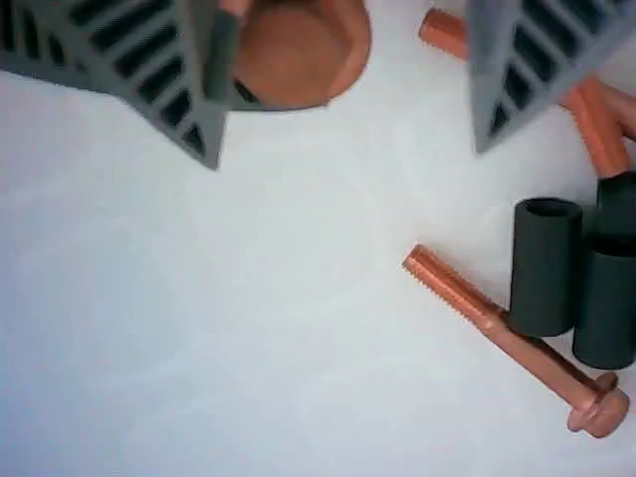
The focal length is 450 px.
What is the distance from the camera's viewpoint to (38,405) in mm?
208

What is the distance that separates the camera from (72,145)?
24.9cm

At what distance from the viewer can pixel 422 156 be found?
241 mm

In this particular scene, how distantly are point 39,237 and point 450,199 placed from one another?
0.706 ft

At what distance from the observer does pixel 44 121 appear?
0.25m

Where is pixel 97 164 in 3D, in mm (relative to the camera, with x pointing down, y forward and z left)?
(-38, 250, 115)

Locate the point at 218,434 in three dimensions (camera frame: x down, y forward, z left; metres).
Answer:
(0.098, 0.220, 0.043)

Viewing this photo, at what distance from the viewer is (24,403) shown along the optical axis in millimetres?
207

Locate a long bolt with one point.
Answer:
(507, 333)

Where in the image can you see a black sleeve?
(546,262)

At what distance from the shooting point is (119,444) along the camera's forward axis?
21.1 centimetres

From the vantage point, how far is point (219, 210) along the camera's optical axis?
0.26 metres

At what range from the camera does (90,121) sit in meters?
0.26

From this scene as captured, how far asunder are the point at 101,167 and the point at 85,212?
2.7 centimetres

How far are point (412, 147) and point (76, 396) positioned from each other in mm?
207

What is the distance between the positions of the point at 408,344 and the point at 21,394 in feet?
0.64
